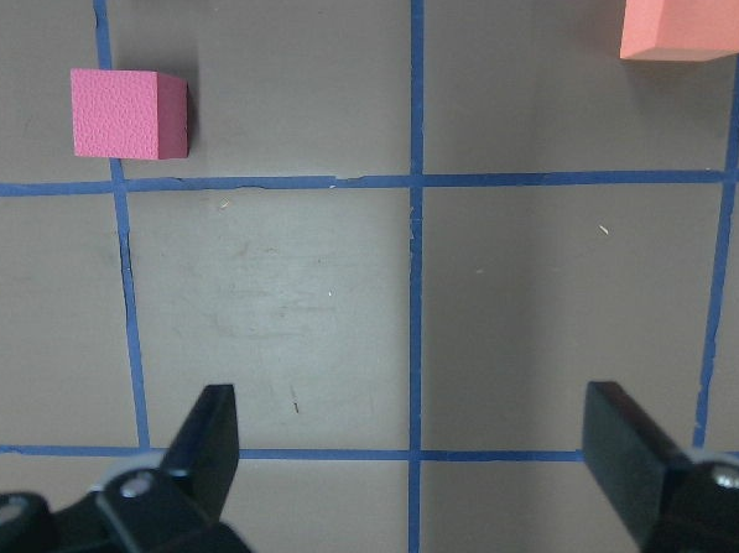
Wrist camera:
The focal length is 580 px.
<question>State whether the red-pink block near 128,113 appears left or right of the gripper.</question>
<answer>Left</answer>
<question>Report the horizontal and vertical correction that brings the gripper in line with the orange block near 688,11. (in mm)</question>
<answer>Right 187 mm, up 147 mm</answer>
<question>If the gripper moves 100 mm in the direction it points, is it still short of the red-pink block near 128,113, or not? (Y/N)</question>
<answer>Y</answer>
<question>For alignment with the red-pink block near 128,113, how much vertical motion in the tool frame does the gripper need, in mm?</question>
<answer>Up 84 mm</answer>
